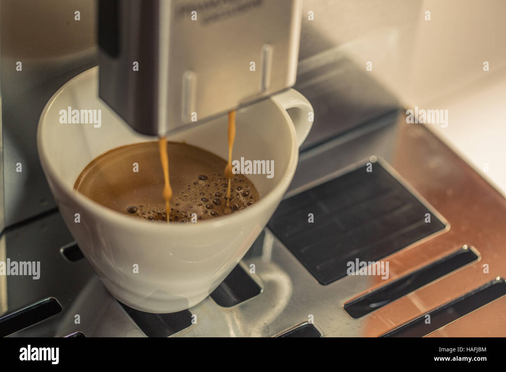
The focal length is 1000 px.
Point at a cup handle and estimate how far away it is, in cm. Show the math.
Location: (297, 112)
Endpoints: (286, 89), (307, 135)
Apparent size = √((307 − 286)² + (135 − 89)²) = 51 px
Physical size ≈ 2.0 cm
Distance from the camera = focal length × physical size ÷ apparent size = 1000 × 2.0 ÷ 51 = 39.2 cm
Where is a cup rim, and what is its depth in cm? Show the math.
Location: (158, 225)
Endpoints: (41, 163), (283, 193)
Apparent size = √((283 − 41)² + (193 − 163)²) = 244 px
Physical size ≈ 8.7 cm
Distance from the camera = focal length × physical size ÷ apparent size = 1000 × 8.7 ÷ 244 = 35.7 cm
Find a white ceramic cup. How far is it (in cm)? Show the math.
Location: (158, 243)
Endpoints: (61, 209), (290, 180)
Apparent size = √((290 − 61)² + (209 − 180)²) = 231 px
Physical size ≈ 8.7 cm
Distance from the camera = focal length × physical size ÷ apparent size = 1000 × 8.7 ÷ 231 = 37.7 cm
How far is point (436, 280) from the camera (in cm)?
42.9
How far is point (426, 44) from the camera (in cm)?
52.8
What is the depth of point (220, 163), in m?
0.421
